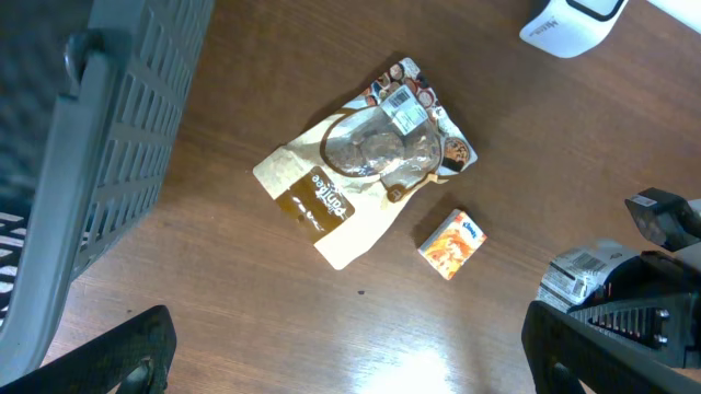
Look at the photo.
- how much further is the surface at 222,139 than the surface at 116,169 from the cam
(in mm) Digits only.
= 200
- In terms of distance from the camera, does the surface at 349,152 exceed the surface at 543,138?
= nope
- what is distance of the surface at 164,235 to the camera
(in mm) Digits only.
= 400
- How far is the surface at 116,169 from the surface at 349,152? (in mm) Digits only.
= 251
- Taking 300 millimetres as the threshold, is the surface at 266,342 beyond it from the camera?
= yep
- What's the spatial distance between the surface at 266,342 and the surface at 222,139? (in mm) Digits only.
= 249
